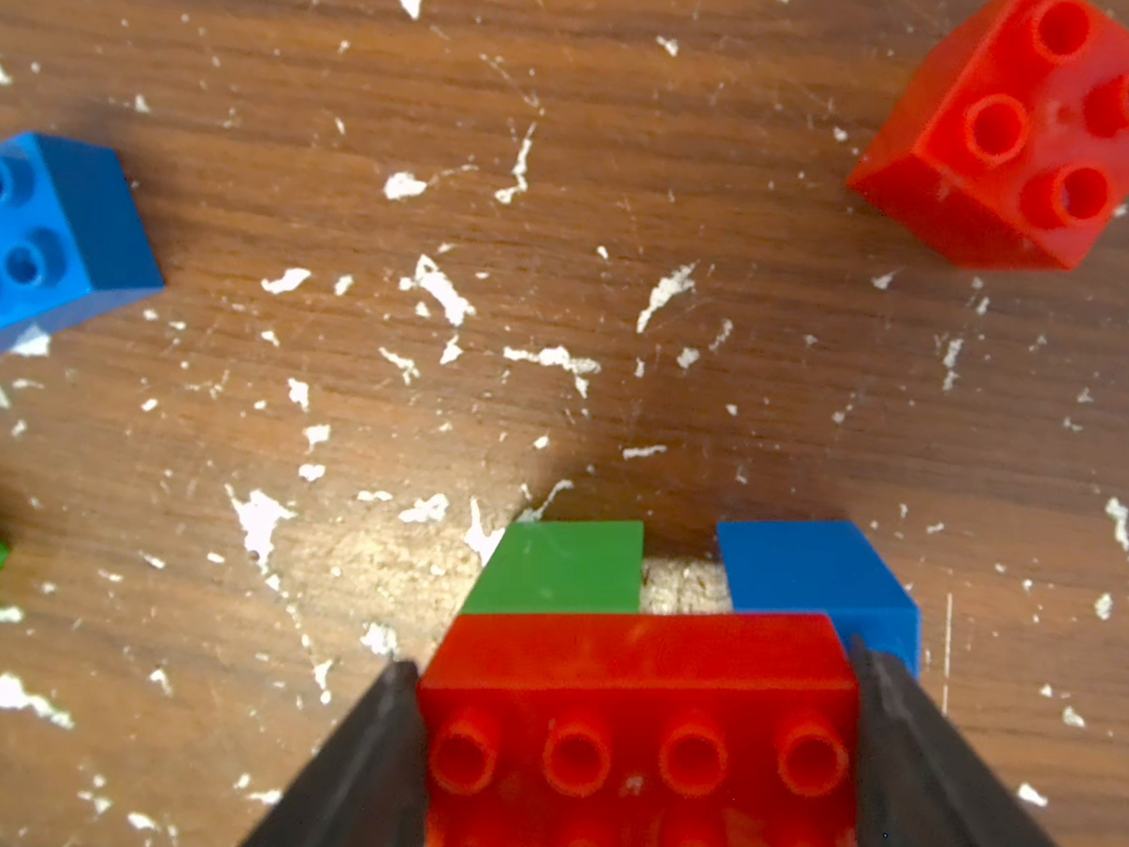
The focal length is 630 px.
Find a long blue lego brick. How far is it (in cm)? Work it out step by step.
Location: (800, 564)
Edge pixels: (718, 539), (920, 612)
Size in pixels = √((920 - 718)² + (612 - 539)²) = 215 px
Actual size ≈ 4.0 cm
Depth = focal length × actual size / size in pixels = 630 × 4.0 / 215 = 11.7 cm
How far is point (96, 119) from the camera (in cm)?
14.2
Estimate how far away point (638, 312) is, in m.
0.14
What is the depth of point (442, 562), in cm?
14.8
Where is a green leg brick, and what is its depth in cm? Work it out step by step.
Location: (563, 564)
Edge pixels: (484, 567), (641, 567)
Size in pixels = 641 - 484 = 157 px
Actual size ≈ 3.0 cm
Depth = focal length × actual size / size in pixels = 630 × 3.0 / 157 = 12.0 cm
